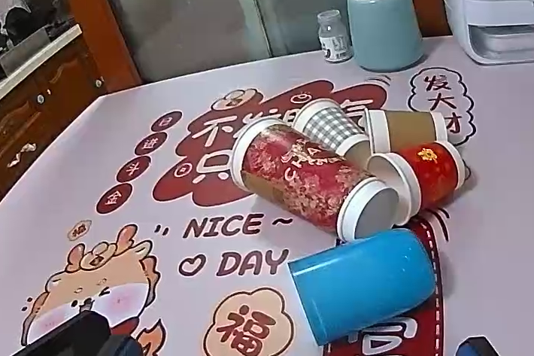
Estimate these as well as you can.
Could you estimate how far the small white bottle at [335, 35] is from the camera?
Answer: 29.3 inches
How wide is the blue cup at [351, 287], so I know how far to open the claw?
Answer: 2.6 inches
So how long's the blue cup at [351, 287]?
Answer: 4.0 inches
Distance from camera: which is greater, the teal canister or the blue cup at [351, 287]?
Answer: The teal canister
